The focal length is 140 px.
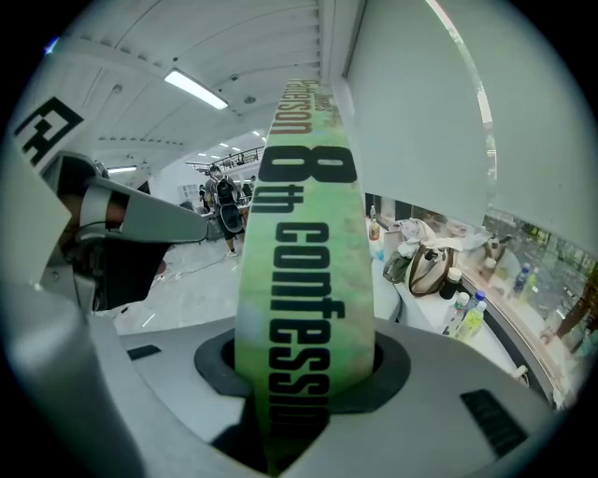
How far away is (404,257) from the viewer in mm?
650

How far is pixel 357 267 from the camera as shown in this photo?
0.203 feet

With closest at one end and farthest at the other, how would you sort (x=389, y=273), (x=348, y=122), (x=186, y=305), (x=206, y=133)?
(x=389, y=273) < (x=186, y=305) < (x=348, y=122) < (x=206, y=133)

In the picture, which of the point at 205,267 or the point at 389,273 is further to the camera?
the point at 205,267

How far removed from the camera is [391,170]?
100.7 cm

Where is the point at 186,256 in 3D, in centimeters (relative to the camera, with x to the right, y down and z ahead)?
(-263.3, 43.7, 271.0)

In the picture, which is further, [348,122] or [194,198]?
[194,198]

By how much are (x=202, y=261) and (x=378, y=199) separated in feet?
10.504

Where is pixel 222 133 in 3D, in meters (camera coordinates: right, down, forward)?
(-1.934, -2.588, 2.760)

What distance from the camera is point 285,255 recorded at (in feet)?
0.206

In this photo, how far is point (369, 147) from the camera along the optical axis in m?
1.358

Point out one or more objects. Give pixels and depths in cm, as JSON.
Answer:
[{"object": "book", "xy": [299, 233], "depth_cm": 6.6}]

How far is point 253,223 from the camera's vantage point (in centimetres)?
6.7

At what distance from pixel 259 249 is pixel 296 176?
0.149 feet

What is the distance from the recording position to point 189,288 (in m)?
1.603

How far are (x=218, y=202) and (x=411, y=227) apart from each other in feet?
7.622

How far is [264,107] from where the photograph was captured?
231.0 centimetres

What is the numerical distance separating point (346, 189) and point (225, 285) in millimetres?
1927
